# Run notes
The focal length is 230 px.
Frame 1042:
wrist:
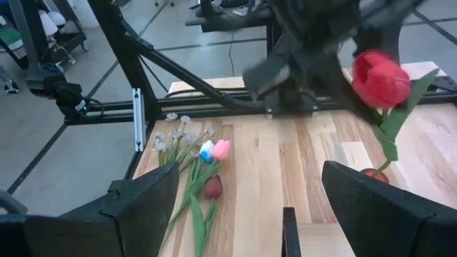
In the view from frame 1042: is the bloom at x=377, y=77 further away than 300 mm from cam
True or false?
False.
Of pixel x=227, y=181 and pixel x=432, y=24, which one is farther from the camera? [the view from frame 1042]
Looks like pixel x=432, y=24.
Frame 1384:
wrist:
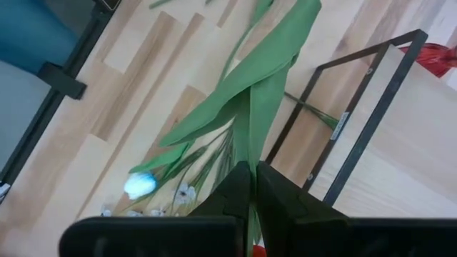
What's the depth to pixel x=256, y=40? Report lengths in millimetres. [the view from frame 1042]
It's about 2757 mm away.
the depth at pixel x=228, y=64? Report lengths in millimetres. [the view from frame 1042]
Close to 2446 mm.
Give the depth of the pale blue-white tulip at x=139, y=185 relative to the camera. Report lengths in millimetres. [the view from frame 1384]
I'd say 330 mm.
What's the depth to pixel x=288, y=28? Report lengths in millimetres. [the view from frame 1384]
Approximately 89 mm.
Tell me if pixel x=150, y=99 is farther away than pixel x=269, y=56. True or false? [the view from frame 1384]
True.
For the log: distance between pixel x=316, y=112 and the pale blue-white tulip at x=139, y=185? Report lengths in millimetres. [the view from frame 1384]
Around 300 mm.
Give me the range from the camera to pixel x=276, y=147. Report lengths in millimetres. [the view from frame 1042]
Around 510 mm.
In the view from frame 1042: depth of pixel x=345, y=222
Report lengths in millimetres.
Maybe 89 mm.
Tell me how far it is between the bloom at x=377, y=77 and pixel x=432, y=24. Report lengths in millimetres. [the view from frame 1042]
They're about 3298 mm apart.
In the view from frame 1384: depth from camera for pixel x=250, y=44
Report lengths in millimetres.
365 mm from the camera.
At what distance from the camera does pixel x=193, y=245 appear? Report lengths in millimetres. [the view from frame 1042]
Looks like 387 mm.
